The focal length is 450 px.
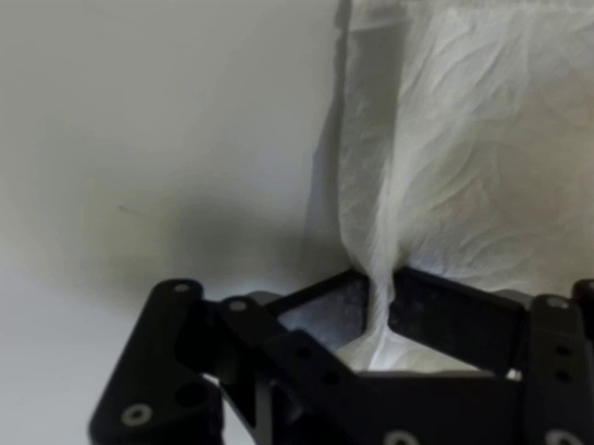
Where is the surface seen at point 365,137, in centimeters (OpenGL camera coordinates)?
(1.8, 2.2, -11.9)

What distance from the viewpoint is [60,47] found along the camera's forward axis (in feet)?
0.332

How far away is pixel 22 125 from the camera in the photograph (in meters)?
0.107

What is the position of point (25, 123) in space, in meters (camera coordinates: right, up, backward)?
(-0.065, 0.024, -0.107)

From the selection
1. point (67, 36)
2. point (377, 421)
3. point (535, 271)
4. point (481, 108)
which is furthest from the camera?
point (535, 271)

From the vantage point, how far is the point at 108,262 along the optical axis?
12.8cm

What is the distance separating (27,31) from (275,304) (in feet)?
0.287

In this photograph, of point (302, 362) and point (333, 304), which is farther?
point (333, 304)

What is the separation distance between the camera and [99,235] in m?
0.124

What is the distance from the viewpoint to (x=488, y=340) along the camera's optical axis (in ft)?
0.321

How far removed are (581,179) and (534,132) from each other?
0.022 meters

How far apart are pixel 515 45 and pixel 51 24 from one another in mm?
110

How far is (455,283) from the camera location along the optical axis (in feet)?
0.443

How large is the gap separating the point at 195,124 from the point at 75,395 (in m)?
0.101

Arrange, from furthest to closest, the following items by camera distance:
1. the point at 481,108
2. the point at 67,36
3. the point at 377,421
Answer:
the point at 481,108, the point at 67,36, the point at 377,421

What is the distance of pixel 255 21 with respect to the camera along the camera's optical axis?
0.346ft

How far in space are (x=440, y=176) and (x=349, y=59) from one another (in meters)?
0.043

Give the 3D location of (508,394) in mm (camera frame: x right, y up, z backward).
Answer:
(38, -31, -83)

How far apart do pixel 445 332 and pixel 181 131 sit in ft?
0.309

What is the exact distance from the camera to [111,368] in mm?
146

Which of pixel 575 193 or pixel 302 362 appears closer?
pixel 302 362

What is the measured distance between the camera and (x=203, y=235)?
12.9 centimetres

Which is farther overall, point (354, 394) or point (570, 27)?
point (570, 27)
